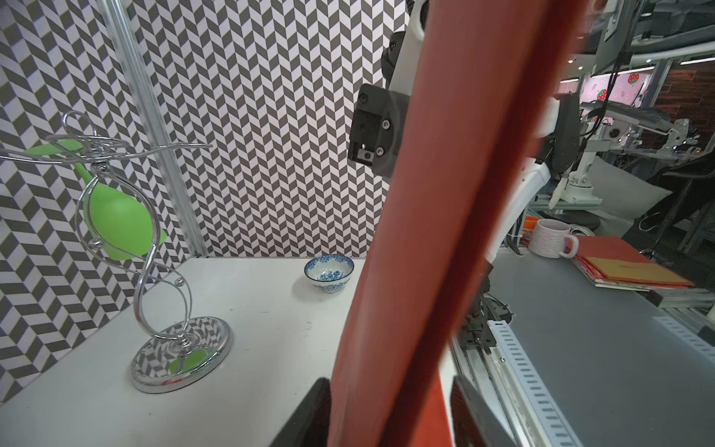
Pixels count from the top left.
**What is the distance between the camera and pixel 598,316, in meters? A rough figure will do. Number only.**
0.54

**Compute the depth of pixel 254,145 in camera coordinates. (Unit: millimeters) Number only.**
666

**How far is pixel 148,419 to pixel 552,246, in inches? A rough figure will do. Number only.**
37

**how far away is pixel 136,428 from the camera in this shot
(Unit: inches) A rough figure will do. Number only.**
14

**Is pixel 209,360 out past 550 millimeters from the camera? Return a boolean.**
false

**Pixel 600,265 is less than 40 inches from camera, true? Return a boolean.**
true

